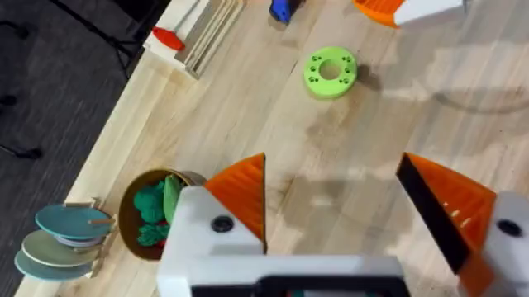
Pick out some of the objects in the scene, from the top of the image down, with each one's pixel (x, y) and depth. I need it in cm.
- black tripod: [21, 31], 201.6 cm
- black tripod: [119, 46], 155.9 cm
- green ring: [322, 88], 50.5 cm
- black tripod: [38, 153], 183.2 cm
- green toy vegetable: [172, 189], 45.4 cm
- green toy vegetable: [148, 200], 46.0 cm
- brown bowl: [130, 221], 48.1 cm
- plate: [72, 223], 51.1 cm
- green toy vegetable: [150, 234], 46.4 cm
- plate: [71, 242], 50.9 cm
- plate: [40, 246], 49.9 cm
- plate: [27, 266], 47.2 cm

